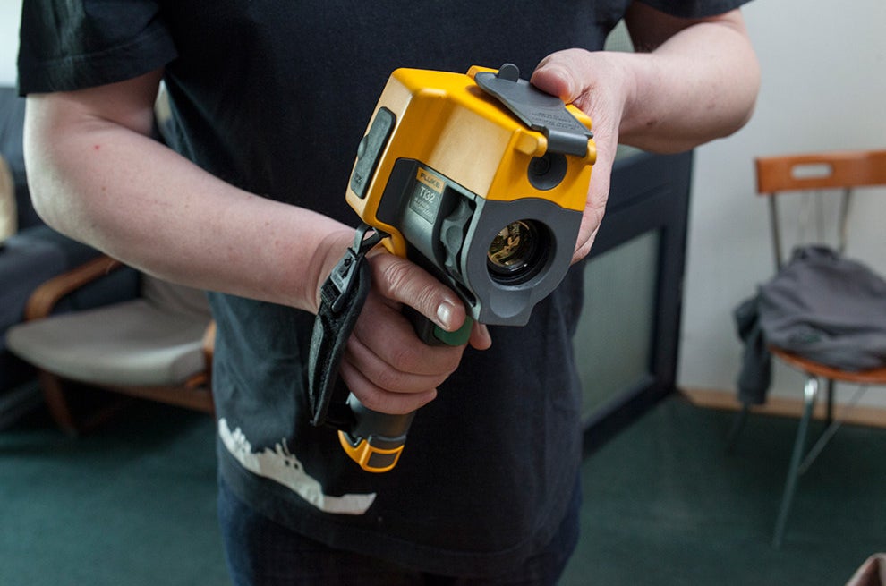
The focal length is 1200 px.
How much jaw opening does the camera lens seen at (516, 252) require?
1: 9.6 cm 2: 20.8 cm 3: 4.4 cm
3
How much length does the thermal imaging camera seen at (469, 204) have?
1: 25.5 cm 2: 13.9 cm
1
Quick check: the thermal imaging camera seen at (469, 204) wider than 8 cm?
1: No 2: Yes
2
Quick one: the camera lens seen at (516, 252) or the beige cushion seen at (117, 343), which is farther out from the camera?
1: the camera lens 2: the beige cushion
2
How far does the camera sit from the thermal imaging camera seen at (469, 204)?
1: 104.5 cm 2: 72.2 cm
2
